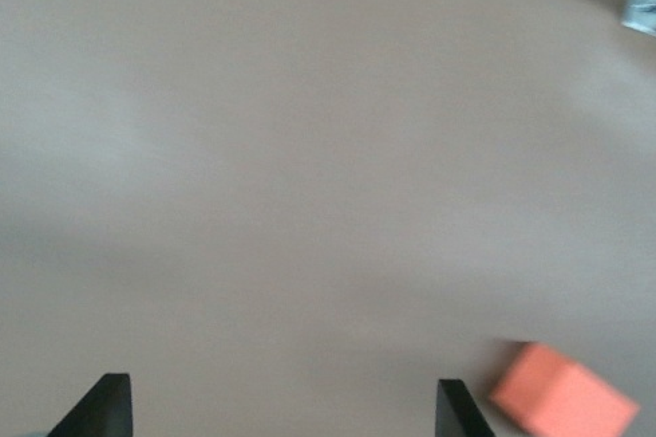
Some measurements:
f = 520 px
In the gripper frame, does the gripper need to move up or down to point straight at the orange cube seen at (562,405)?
down
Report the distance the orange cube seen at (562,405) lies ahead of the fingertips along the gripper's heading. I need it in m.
0.216m
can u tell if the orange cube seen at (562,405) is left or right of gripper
right
